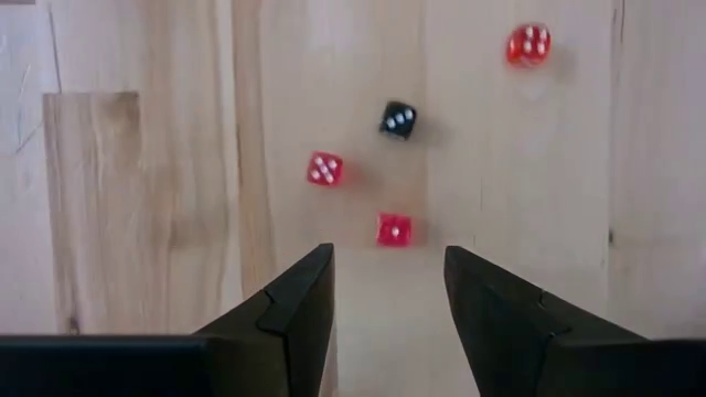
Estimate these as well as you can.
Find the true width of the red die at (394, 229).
1.6 cm
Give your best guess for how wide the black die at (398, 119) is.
1.5 cm
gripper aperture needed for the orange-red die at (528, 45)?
1.9 cm
